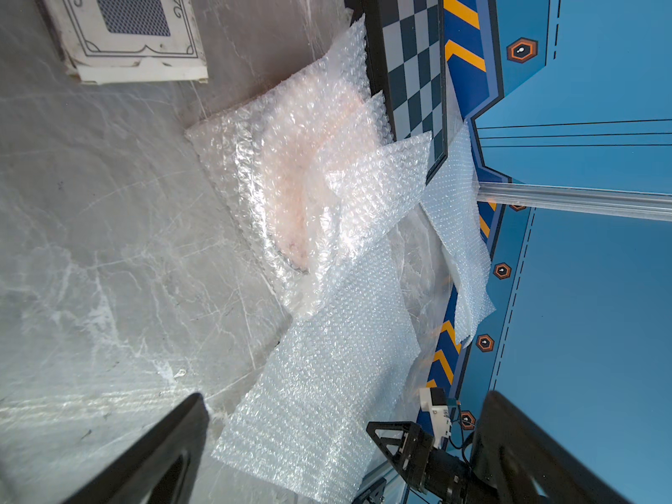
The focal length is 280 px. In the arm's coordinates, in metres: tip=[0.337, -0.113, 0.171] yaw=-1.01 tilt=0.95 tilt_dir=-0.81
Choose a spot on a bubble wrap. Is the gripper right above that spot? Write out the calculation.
Bubble wrap: at (295, 438)
Going straight down, the gripper lands at: (154, 287)
Gap right in the picture ≈ 0.108 m
Gap up in the picture ≈ -0.225 m
Picture right, in the arm's axes = (cos(yaw), sin(yaw)) = (cos(-1.01), sin(-1.01)) = (0.532, -0.847)
Picture up, in the arm's axes = (-sin(yaw), cos(yaw)) = (0.847, 0.532)
Move = gap right × picture right + gap up × picture up = 0.108 × (0.532, -0.847) + (-0.225) × (0.847, 0.532) = (-0.133, -0.211) m
Target = tip + move = (0.337, -0.113) + (-0.133, -0.211) = (0.204, -0.324) m
Distance to move = √((-0.133)² + (-0.211)²) = 0.249 m
Lined up (within 0.02 m)? 0.249 ≥ 0.02, so no
